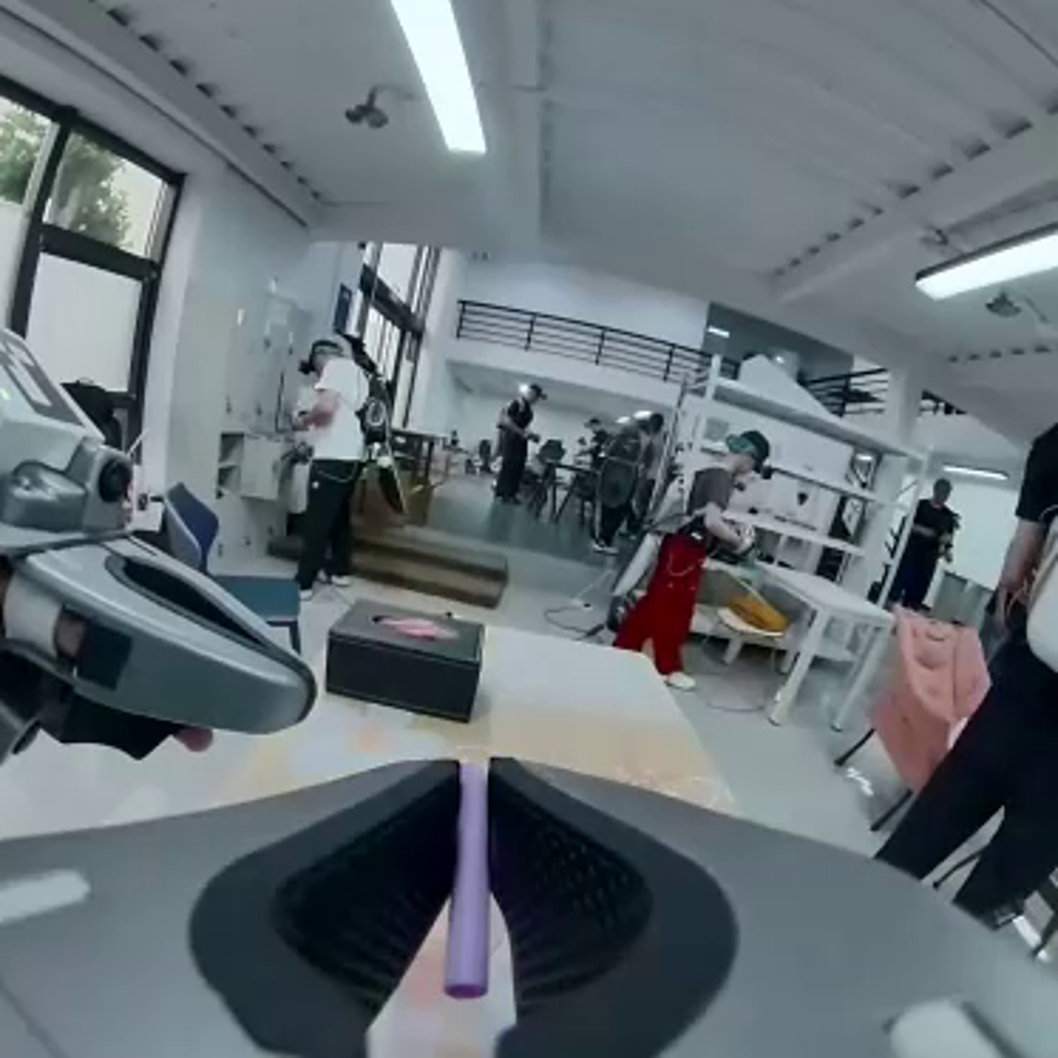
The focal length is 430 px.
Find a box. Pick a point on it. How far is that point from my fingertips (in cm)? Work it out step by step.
Where the fingertips would meet: pixel (452, 757), depth ≈ 10.7 cm
Box: pixel (387, 653), depth ≈ 53.8 cm
Forward = object depth − fingertip depth = 53.8 − 10.7 = 43.1 cm
Right of the fingertips ≈ -11.1 cm
Down from the fingertips ≈ 7.4 cm
Total distance = √(forward² + right² + down²) = √(43.1² + (-11.1)² + 7.4²) = 45.1 cm
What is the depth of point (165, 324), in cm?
218.1
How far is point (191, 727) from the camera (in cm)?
15.0
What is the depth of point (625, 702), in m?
0.670
